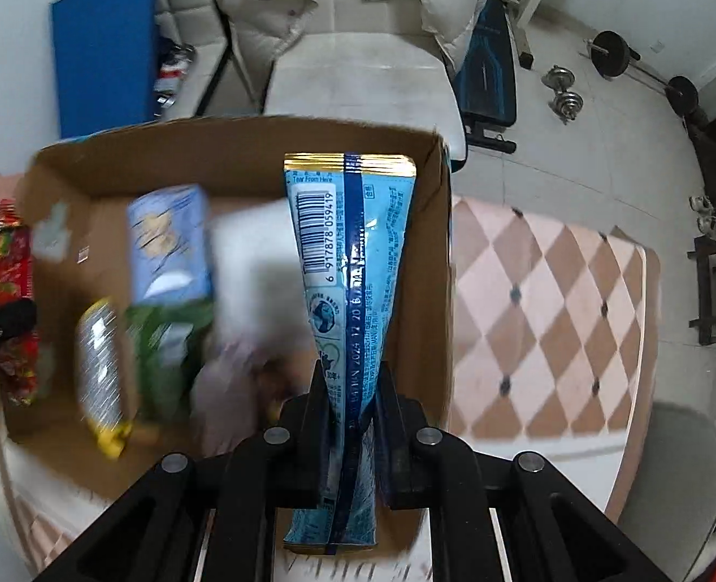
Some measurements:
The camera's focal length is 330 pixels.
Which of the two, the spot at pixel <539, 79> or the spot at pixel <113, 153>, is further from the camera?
The spot at pixel <539, 79>
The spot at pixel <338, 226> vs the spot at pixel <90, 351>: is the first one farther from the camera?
No
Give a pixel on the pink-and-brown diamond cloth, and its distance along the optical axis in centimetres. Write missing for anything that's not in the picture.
<544, 308>, 26.4 cm
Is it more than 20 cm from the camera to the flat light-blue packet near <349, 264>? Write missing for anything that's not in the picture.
No
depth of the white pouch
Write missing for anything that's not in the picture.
Around 19.7 cm
